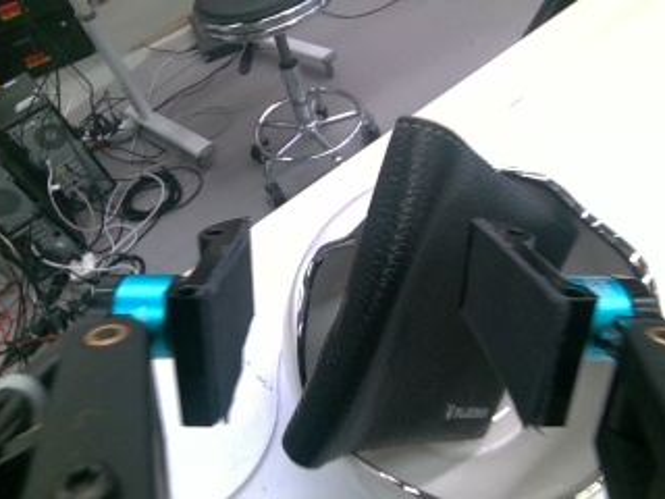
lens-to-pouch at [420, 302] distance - 14 centimeters
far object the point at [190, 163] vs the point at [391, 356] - the point at [190, 163]
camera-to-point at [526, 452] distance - 19 centimeters
